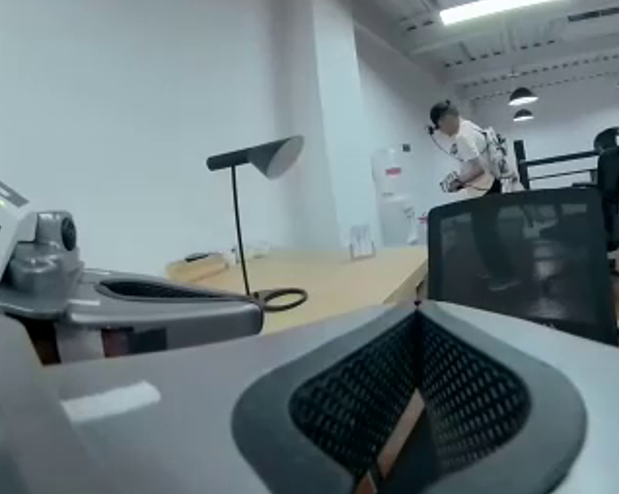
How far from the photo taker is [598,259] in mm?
472

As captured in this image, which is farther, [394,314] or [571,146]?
[571,146]

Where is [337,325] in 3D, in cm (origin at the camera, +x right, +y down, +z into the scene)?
(0.9, 2.7, 10.4)

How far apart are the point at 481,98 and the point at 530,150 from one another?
126.9 cm

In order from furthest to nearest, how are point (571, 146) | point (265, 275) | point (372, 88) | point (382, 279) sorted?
point (571, 146)
point (372, 88)
point (265, 275)
point (382, 279)

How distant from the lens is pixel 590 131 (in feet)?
9.44

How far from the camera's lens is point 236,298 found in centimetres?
19.0

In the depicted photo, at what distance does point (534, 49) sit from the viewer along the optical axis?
9.317 feet

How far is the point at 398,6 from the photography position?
7.958ft

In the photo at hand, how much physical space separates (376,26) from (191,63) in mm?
2187

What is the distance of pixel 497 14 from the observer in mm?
2176

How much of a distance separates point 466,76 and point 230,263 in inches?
178.09

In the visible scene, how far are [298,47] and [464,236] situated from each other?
1.73 metres

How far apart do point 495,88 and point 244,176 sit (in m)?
4.44

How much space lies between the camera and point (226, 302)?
0.18m

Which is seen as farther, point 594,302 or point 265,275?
point 265,275

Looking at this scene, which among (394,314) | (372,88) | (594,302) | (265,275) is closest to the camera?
(394,314)

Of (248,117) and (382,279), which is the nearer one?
(382,279)

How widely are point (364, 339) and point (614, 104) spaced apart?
5.54 metres

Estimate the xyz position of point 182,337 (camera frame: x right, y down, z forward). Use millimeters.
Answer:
(-63, 45, 153)

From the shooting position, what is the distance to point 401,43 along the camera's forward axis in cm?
291.7

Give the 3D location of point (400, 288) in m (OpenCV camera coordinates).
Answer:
(0.259, 0.132, 0.872)

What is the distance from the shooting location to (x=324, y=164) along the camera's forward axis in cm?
183.1
